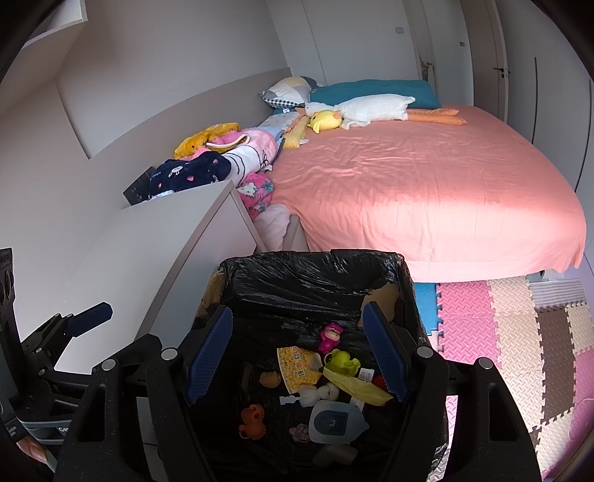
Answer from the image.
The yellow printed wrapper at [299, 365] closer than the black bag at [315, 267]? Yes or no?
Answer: no
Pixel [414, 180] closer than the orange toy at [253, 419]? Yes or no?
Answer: no
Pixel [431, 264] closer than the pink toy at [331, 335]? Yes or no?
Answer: no
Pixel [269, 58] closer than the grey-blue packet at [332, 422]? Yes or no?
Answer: no
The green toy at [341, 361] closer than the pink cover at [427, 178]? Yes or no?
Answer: yes
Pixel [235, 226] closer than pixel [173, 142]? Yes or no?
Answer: yes
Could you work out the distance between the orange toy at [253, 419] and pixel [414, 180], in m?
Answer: Estimated: 0.885m.
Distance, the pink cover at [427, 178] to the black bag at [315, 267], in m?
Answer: I'd say 0.675m.
